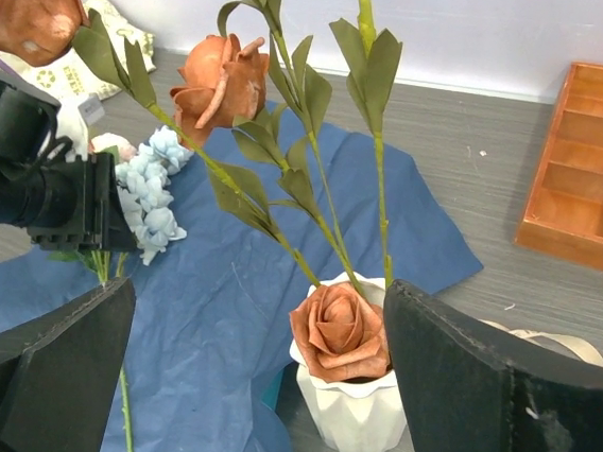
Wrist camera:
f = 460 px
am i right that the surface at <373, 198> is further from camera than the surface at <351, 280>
yes
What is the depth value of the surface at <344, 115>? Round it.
0.67 m
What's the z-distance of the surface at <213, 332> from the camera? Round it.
0.51 m
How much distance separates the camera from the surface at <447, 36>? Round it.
0.63 m
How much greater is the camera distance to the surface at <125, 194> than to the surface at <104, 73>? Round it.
0.39 m
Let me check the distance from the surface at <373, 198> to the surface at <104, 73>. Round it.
0.36 m
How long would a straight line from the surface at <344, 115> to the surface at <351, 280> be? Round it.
0.45 m
